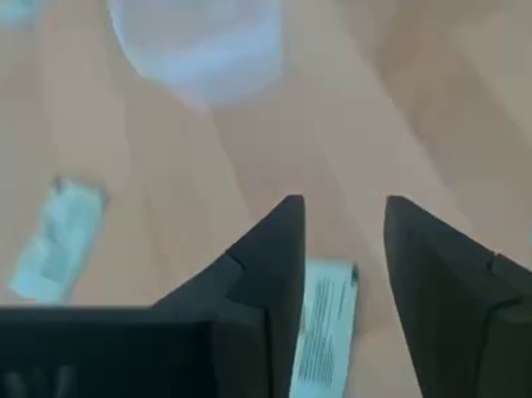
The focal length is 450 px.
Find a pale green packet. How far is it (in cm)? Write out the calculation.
Pixel: (60, 244)
Edges: (34, 298), (85, 186)
Span in pixels = √((85 − 34)² + (298 − 186)²) = 123 px
Physical span ≈ 6.1 cm
Depth = focal length × physical span / span in pixels = 450 × 6.1 / 123 = 22.3 cm
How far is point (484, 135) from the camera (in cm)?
22.0
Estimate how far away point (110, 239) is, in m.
0.230
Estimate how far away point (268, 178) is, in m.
0.231
